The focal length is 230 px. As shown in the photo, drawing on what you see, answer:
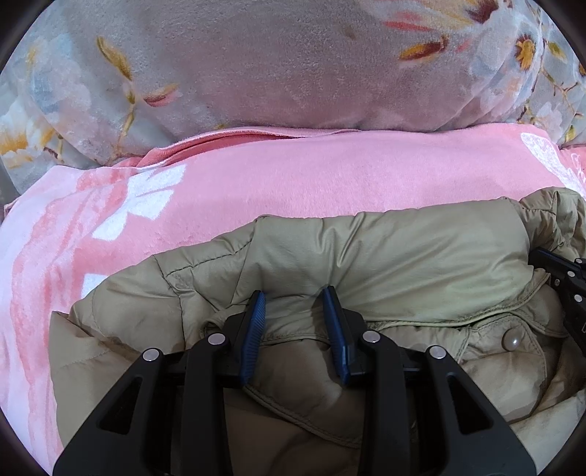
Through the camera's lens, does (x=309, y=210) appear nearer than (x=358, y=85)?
Yes

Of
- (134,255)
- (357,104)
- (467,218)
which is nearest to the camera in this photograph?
(467,218)

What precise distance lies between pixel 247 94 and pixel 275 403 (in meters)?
0.24

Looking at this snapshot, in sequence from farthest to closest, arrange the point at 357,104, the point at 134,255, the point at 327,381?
the point at 357,104, the point at 134,255, the point at 327,381

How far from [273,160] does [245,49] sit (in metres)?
0.11

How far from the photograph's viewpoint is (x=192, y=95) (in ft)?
0.59

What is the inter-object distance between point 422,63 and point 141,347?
306 millimetres

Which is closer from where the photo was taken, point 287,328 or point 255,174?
point 287,328

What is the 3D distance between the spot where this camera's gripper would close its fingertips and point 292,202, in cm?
6.4

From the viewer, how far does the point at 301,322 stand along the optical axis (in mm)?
102

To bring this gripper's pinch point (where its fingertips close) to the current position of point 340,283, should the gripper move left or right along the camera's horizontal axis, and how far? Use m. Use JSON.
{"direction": "right", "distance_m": 0.024}

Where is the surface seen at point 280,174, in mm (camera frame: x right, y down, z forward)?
(-10, -51, 178)

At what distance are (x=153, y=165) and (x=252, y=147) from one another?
0.404ft

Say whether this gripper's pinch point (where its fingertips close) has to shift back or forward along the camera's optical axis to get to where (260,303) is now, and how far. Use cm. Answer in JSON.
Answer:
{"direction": "back", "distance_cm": 3.0}

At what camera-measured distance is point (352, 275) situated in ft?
0.34

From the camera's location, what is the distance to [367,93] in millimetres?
184

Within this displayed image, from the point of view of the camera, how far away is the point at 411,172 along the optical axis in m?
0.16

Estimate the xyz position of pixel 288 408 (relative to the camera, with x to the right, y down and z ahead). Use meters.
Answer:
(-0.002, 0.069, 0.071)

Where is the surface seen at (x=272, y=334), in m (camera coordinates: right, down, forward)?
(-0.010, 0.046, 0.099)

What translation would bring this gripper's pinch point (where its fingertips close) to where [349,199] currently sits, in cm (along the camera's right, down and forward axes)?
(3.9, -6.1, 2.1)

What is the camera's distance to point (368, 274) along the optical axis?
0.334ft

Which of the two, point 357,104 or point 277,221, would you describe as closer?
point 277,221

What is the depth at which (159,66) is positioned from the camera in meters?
0.14

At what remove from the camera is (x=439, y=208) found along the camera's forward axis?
4.17 inches

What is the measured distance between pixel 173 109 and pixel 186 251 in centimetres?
17.7

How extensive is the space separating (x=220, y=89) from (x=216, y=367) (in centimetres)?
22.5

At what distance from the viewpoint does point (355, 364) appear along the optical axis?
0.211 ft
